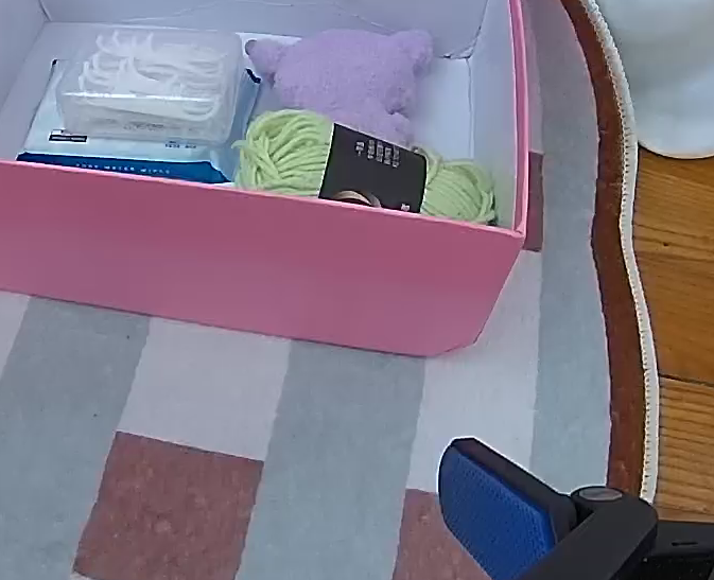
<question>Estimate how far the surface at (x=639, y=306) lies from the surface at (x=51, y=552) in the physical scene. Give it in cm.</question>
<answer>approximately 31.2 centimeters</answer>
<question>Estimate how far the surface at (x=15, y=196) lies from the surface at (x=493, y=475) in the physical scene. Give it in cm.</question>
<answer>approximately 24.3 centimeters</answer>
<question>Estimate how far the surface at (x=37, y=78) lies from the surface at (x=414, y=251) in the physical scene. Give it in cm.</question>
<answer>approximately 28.0 centimeters</answer>
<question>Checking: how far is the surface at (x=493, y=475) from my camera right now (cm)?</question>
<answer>approximately 11.4 centimeters</answer>
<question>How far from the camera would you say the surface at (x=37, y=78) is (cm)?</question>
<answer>approximately 43.6 centimeters</answer>
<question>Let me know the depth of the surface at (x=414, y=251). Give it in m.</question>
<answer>approximately 0.292 meters</answer>
